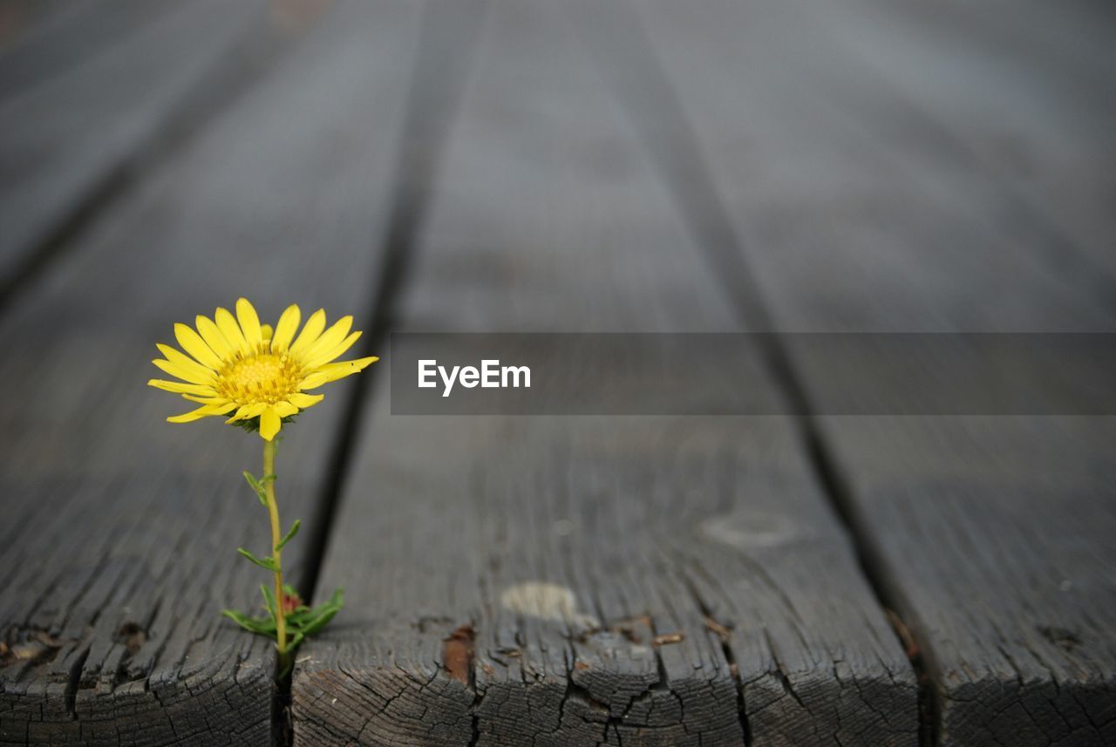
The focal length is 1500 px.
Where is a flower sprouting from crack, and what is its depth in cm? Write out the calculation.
Pixel: (265, 406)
Edge pixels: (244, 299), (288, 667)
Size in the image = √((288 - 244)² + (667 - 299)²) = 371 px
True size ≈ 8.2 cm
Depth = focal length × true size / size in the image = 1500 × 8.2 / 371 = 33.2 cm
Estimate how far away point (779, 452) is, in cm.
44.3
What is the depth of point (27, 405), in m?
0.455
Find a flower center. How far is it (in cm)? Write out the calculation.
Pixel: (259, 379)
Edge pixels: (218, 383), (299, 372)
Size in the image = √((299 - 218)² + (383 - 372)²) = 82 px
True size ≈ 1.8 cm
Depth = focal length × true size / size in the image = 1500 × 1.8 / 82 = 32.9 cm
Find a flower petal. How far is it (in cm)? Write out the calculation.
Pixel: (182, 387)
Edge pixels: (147, 383), (215, 392)
Size in the image = √((215 - 147)² + (392 - 383)²) = 69 px
True size ≈ 1.5 cm
Depth = focal length × true size / size in the image = 1500 × 1.5 / 69 = 32.6 cm
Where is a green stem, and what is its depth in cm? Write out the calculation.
Pixel: (275, 541)
Edge pixels: (268, 440), (283, 662)
Size in the image = √((283 - 268)² + (662 - 440)²) = 223 px
True size ≈ 4.8 cm
Depth = focal length × true size / size in the image = 1500 × 4.8 / 223 = 32.3 cm
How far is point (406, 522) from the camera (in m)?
0.397
